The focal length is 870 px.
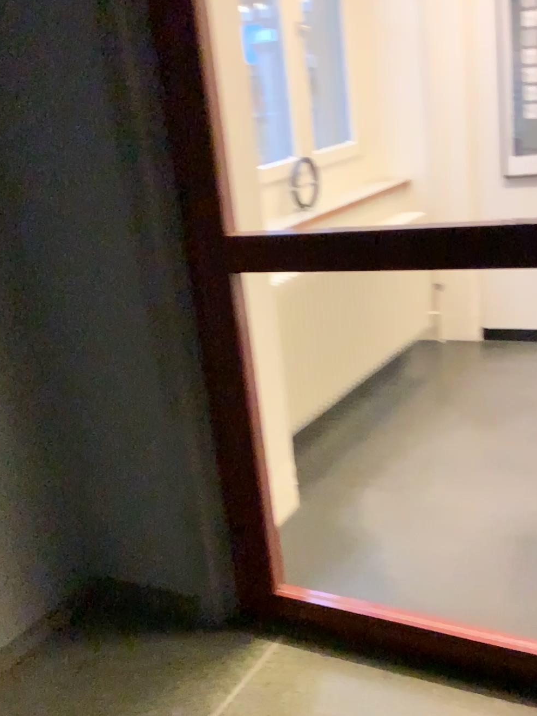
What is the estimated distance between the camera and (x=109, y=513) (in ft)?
8.19

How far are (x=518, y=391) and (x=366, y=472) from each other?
0.97 meters

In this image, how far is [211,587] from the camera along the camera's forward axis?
2399 millimetres

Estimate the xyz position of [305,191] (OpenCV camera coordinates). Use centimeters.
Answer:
(18, -80, 421)

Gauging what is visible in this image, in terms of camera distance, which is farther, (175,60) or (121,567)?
(121,567)

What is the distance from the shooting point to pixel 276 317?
3.37 meters

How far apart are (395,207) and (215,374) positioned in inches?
99.7

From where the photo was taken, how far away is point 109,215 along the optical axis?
2147 millimetres

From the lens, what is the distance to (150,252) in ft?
6.99

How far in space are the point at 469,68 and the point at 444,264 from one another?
2860 millimetres

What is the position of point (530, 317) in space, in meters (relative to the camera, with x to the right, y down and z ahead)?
(1.36, -0.21, 4.58)

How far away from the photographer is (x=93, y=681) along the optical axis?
2226 mm

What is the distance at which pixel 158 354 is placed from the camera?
2189 mm

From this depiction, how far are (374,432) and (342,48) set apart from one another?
2.08 metres

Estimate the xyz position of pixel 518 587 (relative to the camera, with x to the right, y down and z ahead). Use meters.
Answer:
(0.69, 0.64, 2.41)

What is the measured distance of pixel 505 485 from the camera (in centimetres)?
300

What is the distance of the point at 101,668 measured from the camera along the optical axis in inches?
89.6

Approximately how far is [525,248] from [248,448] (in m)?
0.90

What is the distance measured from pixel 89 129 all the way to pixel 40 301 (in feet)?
1.73
